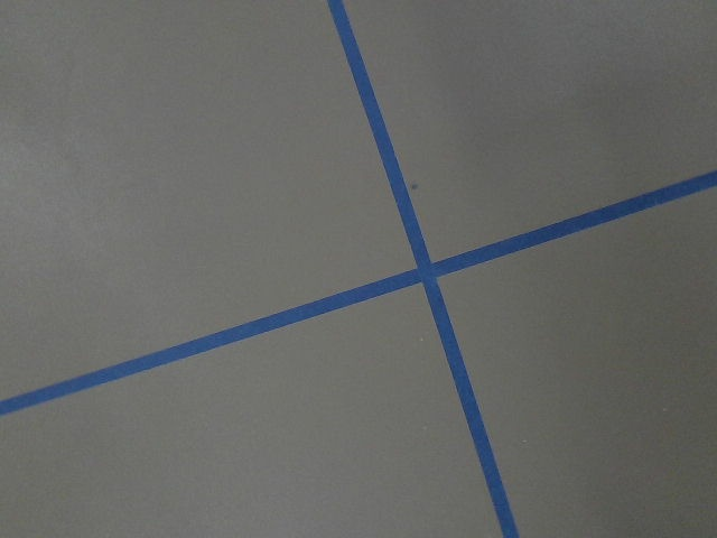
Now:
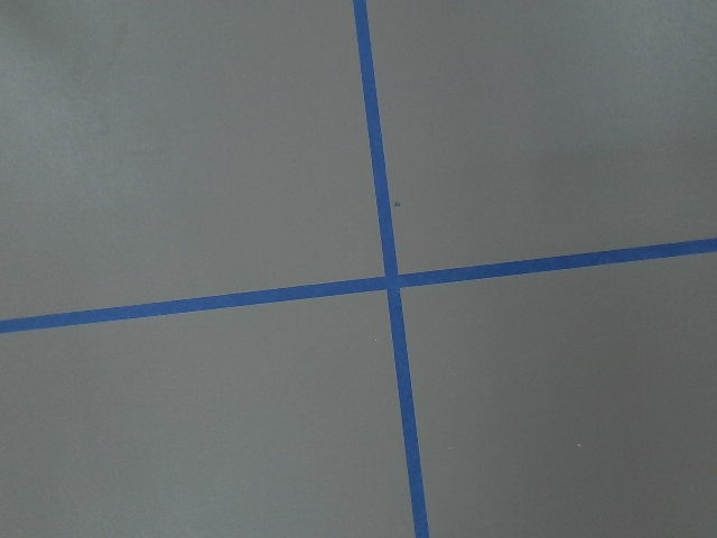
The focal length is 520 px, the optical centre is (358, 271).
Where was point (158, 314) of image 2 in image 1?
[177, 359]
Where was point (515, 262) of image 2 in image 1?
[557, 224]
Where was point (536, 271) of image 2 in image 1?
[581, 229]
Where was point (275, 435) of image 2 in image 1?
[332, 465]
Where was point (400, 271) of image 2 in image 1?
[433, 259]
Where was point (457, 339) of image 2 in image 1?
[510, 320]
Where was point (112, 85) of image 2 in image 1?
[73, 119]
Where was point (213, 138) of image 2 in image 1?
[197, 154]
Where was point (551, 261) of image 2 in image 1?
[596, 215]
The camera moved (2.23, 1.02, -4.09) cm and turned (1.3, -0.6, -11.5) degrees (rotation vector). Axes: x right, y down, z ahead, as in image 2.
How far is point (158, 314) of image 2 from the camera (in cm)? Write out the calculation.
Same point in image 1: (177, 359)
Lens distortion: small
Corrected for the turn = (177, 359) rotated by (-1.3, 0.6, 11.5) degrees = (167, 333)
Shift in y = 333 - 314 = 19 px
Pixels from centre = 333 - 271 = 62 px
Depth = (focal length × move down - pixels from centre × move ahead) / shift = (520 × 1.02 - 62 × (-4.09)) / 19 = (530.4 - (-253.58)) / 19 = 783.98 / 19 = 41.3 cm
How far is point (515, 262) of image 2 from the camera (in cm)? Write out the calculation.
Same point in image 1: (557, 224)
Lens distortion: small
Corrected for the turn = (557, 224) rotated by (-1.3, 0.6, 11.5) degrees = (567, 277)
Shift in x = 567 - 515 = 52 px
Pixels from centre = 567 - 358 = 209 px
Depth = (focal length × move right - pixels from centre × move ahead) / shift = (520 × 2.23 - 209 × (-4.09)) / 52 = (1159.6 - (-854.81)) / 52 = 2014.41 / 52 = 38.7 cm
